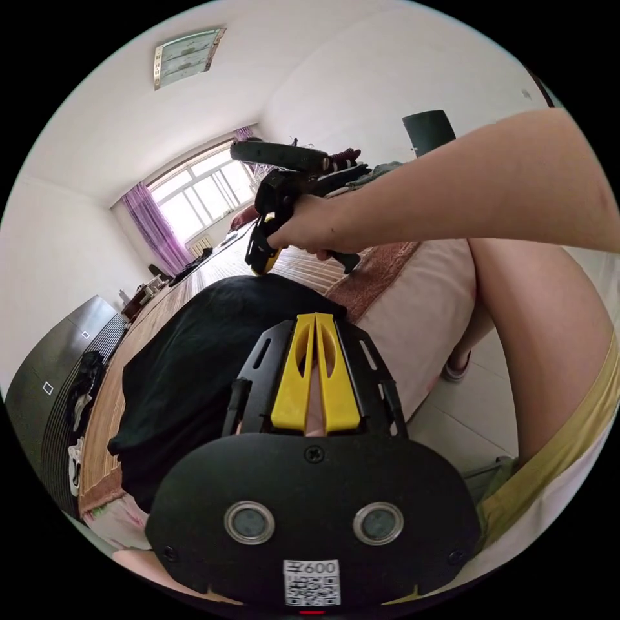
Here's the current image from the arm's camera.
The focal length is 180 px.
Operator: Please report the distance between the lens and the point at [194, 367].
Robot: It's roughly 9.8 in from the lens.
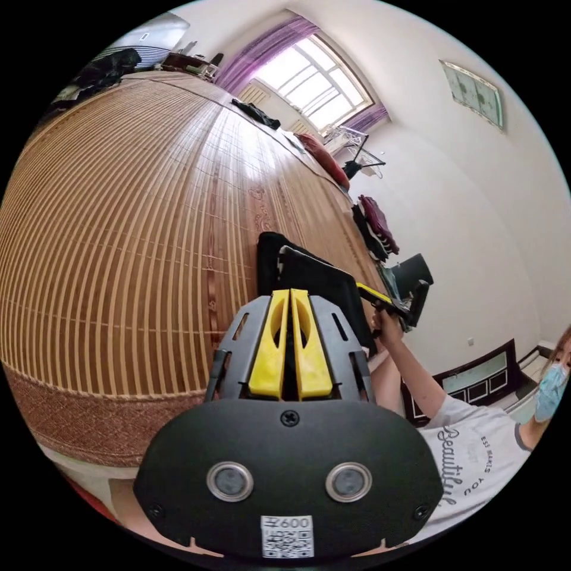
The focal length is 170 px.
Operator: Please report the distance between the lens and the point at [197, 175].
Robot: It's roughly 12.0 in from the lens.
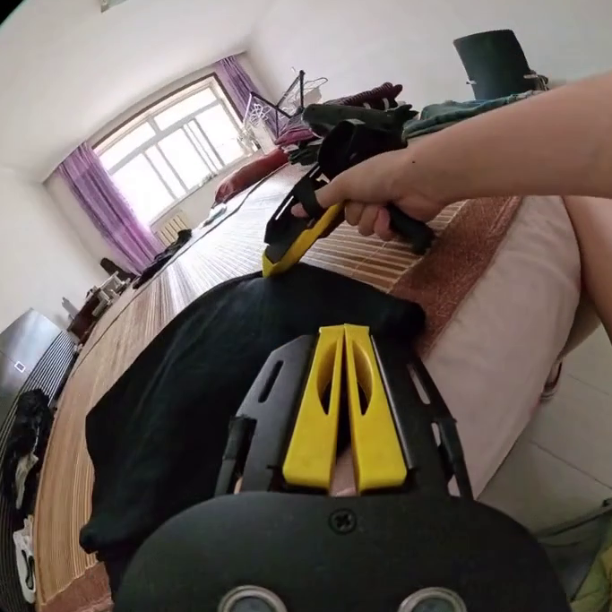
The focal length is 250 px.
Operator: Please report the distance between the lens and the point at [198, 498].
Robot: It's roughly 7.0 in from the lens.
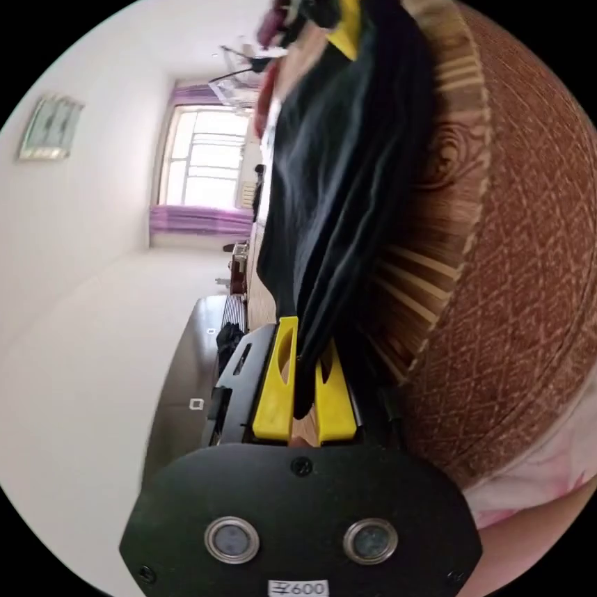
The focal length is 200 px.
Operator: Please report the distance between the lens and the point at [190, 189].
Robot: It's roughly 170.4 in from the lens.
